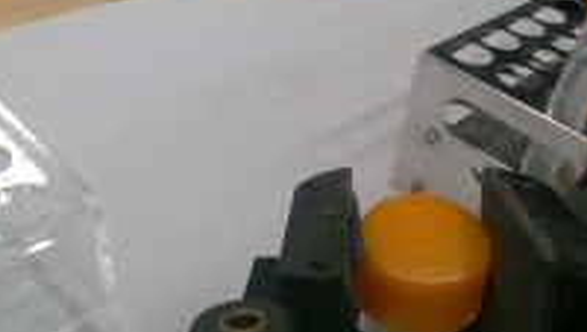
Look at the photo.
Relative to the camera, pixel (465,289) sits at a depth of 8.9cm.
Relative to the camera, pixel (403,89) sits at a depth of 38.8cm.
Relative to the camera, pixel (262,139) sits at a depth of 33.7cm.
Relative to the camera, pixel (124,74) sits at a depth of 37.2cm.
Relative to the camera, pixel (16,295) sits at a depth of 18.7cm.
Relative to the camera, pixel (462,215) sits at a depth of 9.9cm.
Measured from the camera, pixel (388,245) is 9.2cm away.
